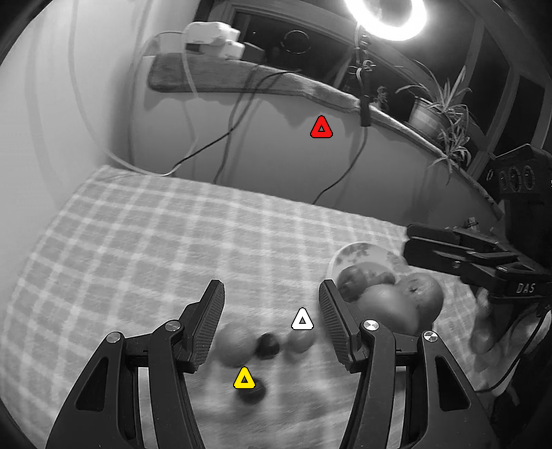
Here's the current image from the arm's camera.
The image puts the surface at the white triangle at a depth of twenty-one centimetres.
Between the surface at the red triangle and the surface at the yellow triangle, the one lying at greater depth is the surface at the red triangle.
